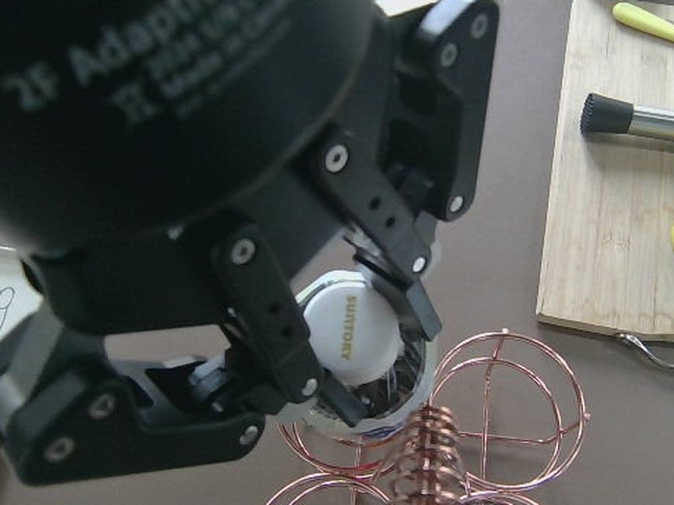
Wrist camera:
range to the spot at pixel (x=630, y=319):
46.6 cm
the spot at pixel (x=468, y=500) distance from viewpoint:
38.3 cm
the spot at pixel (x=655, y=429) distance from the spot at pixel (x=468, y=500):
16.5 cm
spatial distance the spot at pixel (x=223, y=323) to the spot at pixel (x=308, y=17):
7.2 cm
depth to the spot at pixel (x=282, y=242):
14.7 cm
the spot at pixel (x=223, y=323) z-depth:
14.6 cm
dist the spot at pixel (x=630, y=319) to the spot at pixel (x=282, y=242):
39.7 cm
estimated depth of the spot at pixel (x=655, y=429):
44.8 cm
